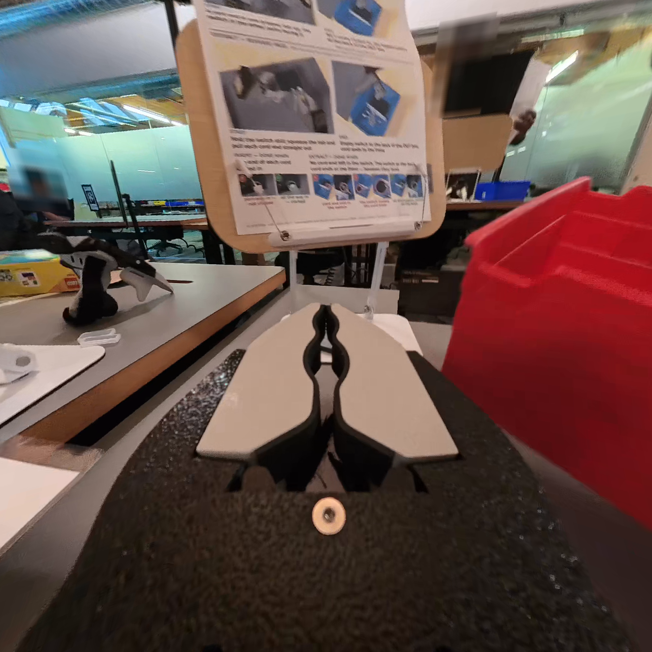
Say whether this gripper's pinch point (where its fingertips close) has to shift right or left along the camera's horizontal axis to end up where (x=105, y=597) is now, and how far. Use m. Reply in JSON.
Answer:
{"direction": "left", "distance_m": 0.033}

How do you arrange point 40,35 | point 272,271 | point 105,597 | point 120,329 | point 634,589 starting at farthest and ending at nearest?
1. point 40,35
2. point 272,271
3. point 120,329
4. point 634,589
5. point 105,597

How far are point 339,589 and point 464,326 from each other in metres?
0.14

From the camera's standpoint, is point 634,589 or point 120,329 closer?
point 634,589

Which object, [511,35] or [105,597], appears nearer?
[105,597]

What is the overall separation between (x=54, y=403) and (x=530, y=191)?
3.83 meters

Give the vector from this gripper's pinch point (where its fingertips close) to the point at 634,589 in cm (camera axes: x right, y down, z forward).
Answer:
(17.6, 16.0, 1.3)

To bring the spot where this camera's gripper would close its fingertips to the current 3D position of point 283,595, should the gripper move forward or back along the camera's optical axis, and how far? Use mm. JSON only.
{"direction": "back", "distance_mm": 103}

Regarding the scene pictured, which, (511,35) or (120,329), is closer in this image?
(120,329)

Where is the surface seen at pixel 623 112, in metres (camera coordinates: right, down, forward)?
(3.005, -2.161, 2.765)

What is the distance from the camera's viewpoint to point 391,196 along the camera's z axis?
37.8 cm

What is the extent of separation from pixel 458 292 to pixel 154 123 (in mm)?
5384

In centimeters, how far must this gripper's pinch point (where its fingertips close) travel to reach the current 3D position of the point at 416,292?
48.1

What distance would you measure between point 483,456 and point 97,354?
0.38 meters

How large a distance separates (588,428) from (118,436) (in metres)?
0.35

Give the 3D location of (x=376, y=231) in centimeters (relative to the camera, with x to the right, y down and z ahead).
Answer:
(6.6, -12.4, 35.8)

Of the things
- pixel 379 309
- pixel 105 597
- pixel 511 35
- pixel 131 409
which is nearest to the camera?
pixel 105 597

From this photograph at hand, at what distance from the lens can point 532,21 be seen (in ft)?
8.64

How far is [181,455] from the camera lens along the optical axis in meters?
0.06

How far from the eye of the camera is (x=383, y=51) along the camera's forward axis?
35.3cm

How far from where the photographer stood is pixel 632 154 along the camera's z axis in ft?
9.28

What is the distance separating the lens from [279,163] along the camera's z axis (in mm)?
318

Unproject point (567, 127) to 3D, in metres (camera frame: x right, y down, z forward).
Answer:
(2.560, -2.107, 2.898)

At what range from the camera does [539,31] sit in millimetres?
2683

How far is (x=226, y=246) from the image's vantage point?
2.24 m

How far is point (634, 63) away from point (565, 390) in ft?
15.02

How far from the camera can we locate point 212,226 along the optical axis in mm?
300
